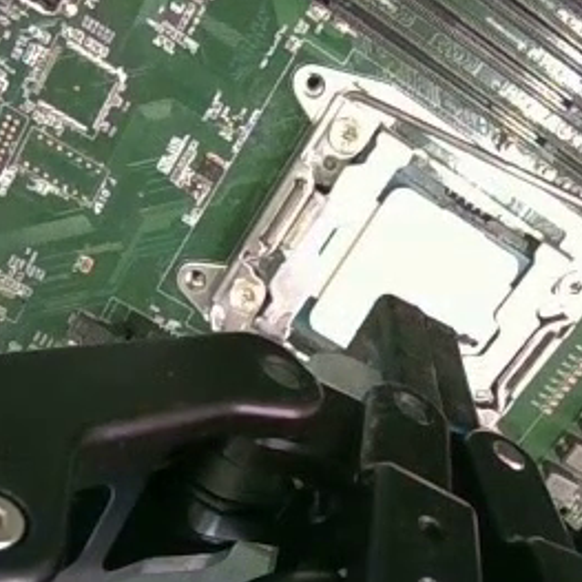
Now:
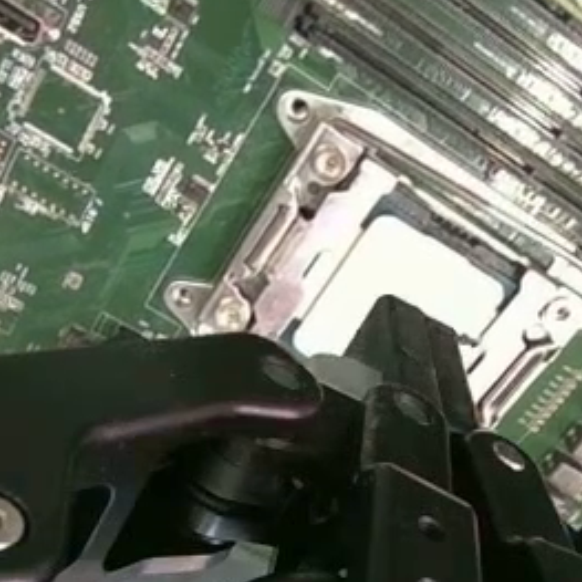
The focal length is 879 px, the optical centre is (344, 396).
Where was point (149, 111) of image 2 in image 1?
[164, 88]
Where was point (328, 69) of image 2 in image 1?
[344, 44]
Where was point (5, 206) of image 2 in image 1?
[16, 187]
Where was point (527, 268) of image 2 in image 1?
[540, 242]
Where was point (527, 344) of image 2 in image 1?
[541, 321]
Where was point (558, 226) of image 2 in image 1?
[570, 200]
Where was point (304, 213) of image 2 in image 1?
[320, 188]
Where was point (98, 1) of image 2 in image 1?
out of view
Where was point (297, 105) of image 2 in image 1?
[313, 80]
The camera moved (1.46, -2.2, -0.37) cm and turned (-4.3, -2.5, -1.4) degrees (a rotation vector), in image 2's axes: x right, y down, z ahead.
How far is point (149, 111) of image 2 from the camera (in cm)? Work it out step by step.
In image 1: (164, 88)
Lens distortion: small
Without the rotation = (164, 88) rotated by (4.3, 2.5, 1.4) degrees = (207, 11)
Parallax in y = 11 - 111 = -100 px
Pixels from centre = 11 - 396 = -385 px
Depth = (focal length * move down - pixels from centre * move ahead) / parallax = (879 * (-2.2) - (-385) * (-0.37)) / (-100) = (-1933.8 - 142.45) / (-100) = -2076.25 / (-100) = 20.8 cm
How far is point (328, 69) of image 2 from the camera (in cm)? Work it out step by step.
In image 1: (344, 44)
Lens distortion: small
Without the rotation = (344, 44) rotated by (4.3, 2.5, 1.4) degrees = (393, -35)
Parallax in y = -35 - 69 = -104 px
Pixels from centre = -35 - 396 = -431 px
Depth = (focal length * move down - pixels from centre * move ahead) / parallax = (879 * (-2.2) - (-431) * (-0.37)) / (-104) = (-1933.8 - 159.47) / (-104) = -2093.27 / (-104) = 20.1 cm
